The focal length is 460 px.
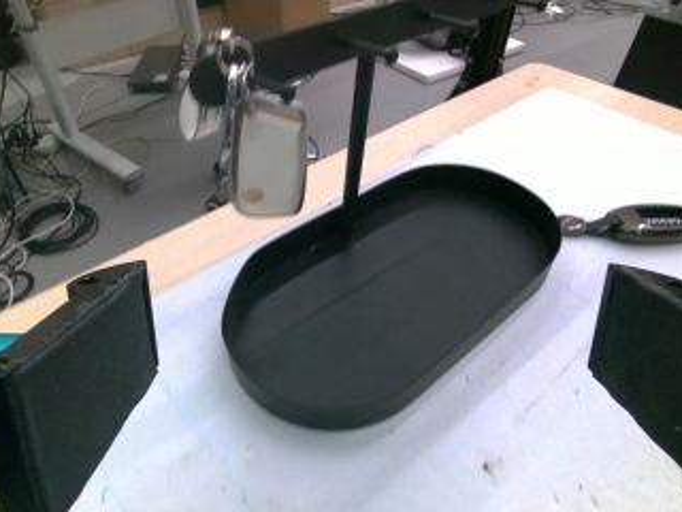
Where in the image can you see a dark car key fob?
(644, 225)

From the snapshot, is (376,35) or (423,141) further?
(423,141)

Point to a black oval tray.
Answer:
[301,393]

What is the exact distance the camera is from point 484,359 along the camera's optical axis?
1.067 ft

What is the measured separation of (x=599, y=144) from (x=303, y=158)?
1.412 ft

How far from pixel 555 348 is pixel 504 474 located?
0.344 feet

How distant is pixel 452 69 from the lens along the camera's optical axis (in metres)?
2.080

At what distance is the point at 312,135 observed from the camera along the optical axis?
1.716 meters

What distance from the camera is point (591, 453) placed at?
0.280 m

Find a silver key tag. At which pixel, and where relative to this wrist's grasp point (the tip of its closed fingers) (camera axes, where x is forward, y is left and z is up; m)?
(267, 156), offset (0.127, 0.045, 0.059)

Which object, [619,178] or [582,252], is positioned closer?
[582,252]

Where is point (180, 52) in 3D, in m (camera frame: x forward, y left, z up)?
(2.156, 0.764, 0.963)

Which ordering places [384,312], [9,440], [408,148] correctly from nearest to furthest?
[9,440], [384,312], [408,148]

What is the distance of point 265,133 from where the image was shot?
23.3 cm

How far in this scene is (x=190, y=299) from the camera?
356mm

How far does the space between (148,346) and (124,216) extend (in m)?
1.437

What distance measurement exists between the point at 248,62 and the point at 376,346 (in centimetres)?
20.4

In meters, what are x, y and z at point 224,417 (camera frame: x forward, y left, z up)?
(0.289, 0.074, -0.102)

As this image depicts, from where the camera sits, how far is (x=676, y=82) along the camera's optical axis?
1760 millimetres

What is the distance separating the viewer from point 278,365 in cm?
31.4
